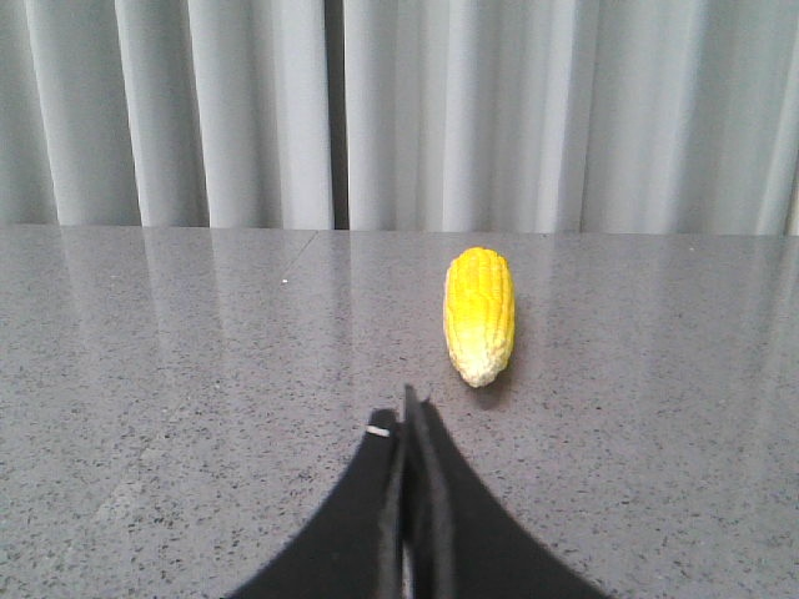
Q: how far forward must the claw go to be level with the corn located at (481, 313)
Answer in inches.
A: Roughly 9.9 inches
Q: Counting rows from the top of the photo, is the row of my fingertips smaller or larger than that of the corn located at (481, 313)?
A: Larger
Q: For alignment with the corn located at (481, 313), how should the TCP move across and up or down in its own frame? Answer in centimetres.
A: Right 4.8 centimetres / down 7.9 centimetres
